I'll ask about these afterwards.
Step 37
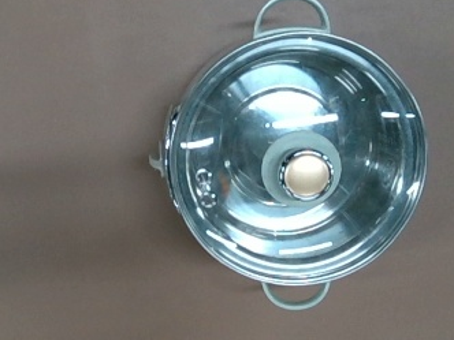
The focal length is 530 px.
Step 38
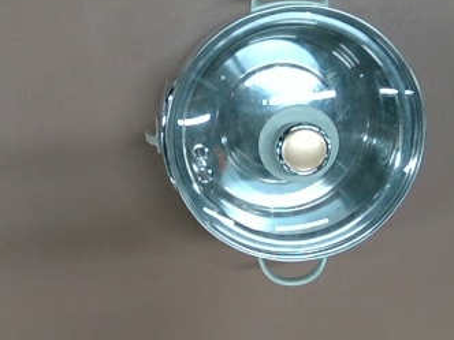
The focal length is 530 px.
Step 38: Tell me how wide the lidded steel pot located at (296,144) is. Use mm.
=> 244
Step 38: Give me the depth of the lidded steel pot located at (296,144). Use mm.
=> 447
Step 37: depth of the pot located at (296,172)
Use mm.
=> 454
